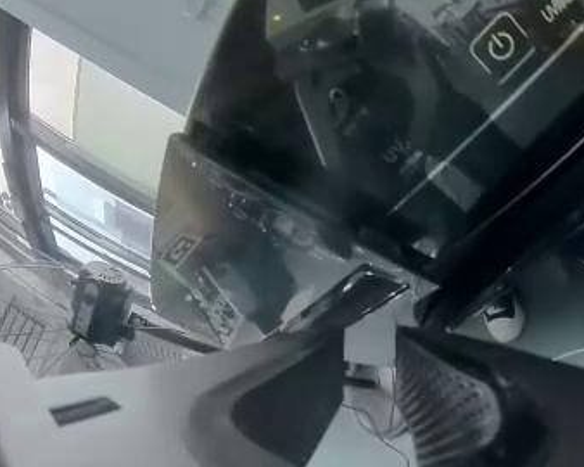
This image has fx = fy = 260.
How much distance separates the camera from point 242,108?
~9.3 centimetres
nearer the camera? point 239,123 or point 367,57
point 367,57
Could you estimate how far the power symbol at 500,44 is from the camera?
~5.2 centimetres
